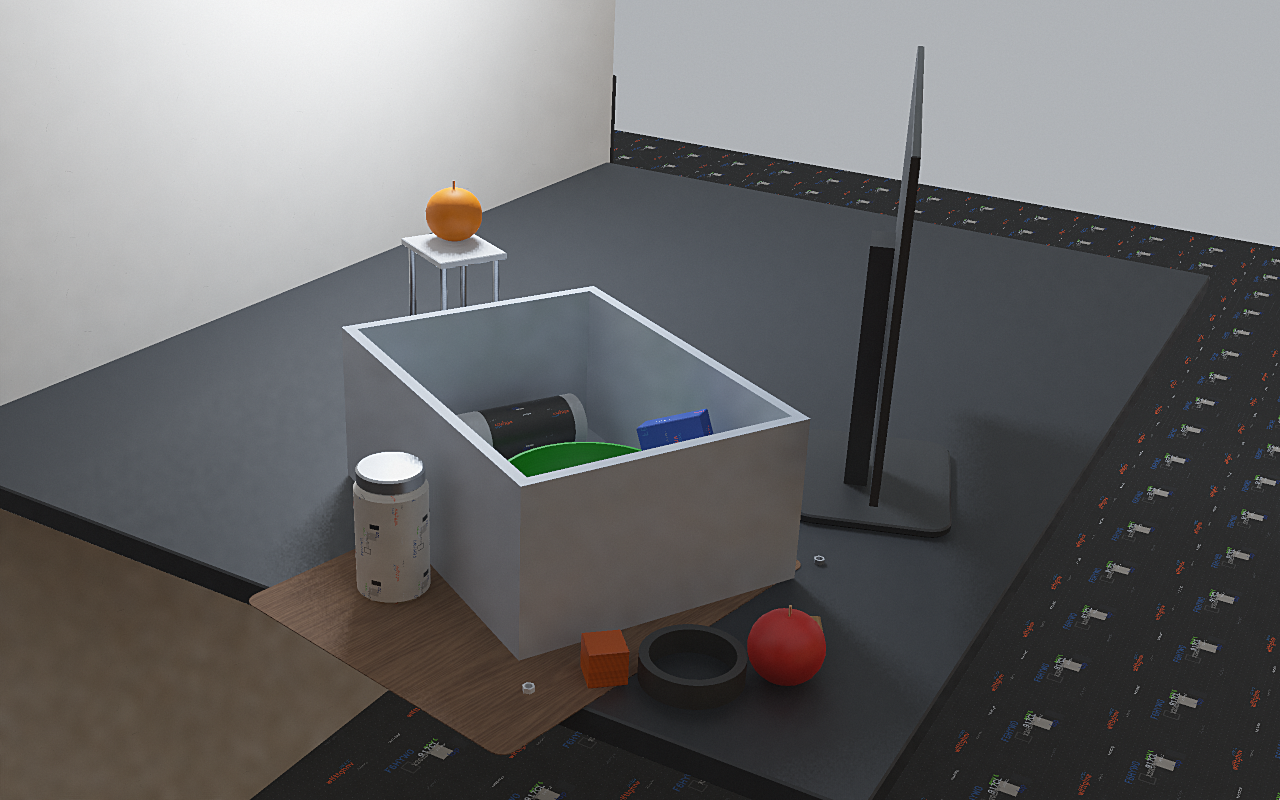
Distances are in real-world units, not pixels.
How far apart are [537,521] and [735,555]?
228 mm

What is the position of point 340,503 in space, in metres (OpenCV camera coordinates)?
(-0.311, 0.107, 1.514)

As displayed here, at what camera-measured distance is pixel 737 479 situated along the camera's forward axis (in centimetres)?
132.5

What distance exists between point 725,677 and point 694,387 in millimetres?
364

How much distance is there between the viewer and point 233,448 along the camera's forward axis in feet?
5.316

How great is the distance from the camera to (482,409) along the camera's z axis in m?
1.620

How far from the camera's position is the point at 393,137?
2.221 metres

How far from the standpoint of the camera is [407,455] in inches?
52.50

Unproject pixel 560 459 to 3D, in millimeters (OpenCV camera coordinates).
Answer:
(-82, 62, 1512)

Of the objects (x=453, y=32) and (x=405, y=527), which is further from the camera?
(x=453, y=32)

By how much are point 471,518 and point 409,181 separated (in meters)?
1.100

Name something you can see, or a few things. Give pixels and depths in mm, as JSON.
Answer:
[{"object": "cube", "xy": [604, 659], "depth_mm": 1223}]

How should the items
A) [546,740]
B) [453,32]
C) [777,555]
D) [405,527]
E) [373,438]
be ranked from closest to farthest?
[405,527] → [777,555] → [373,438] → [453,32] → [546,740]

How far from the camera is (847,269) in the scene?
89.98 inches

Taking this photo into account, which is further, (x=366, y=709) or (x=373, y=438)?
(x=366, y=709)

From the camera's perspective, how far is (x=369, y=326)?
4.951ft

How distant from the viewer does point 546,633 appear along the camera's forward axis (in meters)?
1.271

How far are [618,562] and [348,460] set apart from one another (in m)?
0.412
